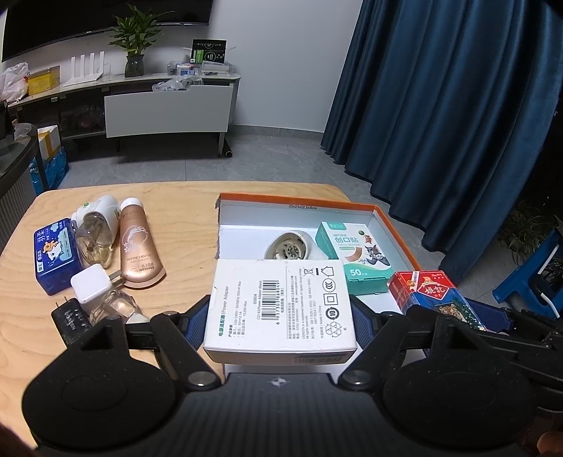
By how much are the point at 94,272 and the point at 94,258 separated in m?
0.031

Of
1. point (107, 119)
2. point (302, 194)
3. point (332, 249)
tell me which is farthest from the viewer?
point (107, 119)

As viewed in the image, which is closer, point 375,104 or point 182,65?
point 182,65

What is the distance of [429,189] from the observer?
1074 mm

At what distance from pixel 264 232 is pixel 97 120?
126.9 cm

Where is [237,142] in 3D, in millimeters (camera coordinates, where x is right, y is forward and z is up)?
(-272, 1547, 614)

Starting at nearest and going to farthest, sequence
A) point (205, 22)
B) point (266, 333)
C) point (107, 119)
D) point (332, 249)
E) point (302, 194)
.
point (266, 333) < point (332, 249) < point (302, 194) < point (107, 119) < point (205, 22)

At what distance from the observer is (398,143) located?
1.155m

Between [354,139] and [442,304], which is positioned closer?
[442,304]

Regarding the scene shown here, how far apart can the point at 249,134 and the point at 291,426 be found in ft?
5.968

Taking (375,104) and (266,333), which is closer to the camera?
(266,333)

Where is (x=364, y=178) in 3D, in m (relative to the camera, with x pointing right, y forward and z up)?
(0.510, 1.514, 0.376)

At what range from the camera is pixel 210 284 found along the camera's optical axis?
0.881 ft

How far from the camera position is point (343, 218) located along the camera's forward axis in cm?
36.4

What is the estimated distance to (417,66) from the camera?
93.5 cm

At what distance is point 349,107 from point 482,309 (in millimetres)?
1539

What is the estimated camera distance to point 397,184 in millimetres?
1232

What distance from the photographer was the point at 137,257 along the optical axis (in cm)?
25.2

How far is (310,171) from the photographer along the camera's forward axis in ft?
4.724

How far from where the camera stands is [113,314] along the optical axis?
0.634ft

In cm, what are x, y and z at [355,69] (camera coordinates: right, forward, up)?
(45.1, 130.3, 103.7)

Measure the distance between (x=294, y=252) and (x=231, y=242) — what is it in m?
0.092

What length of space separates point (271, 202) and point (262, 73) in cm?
145.5
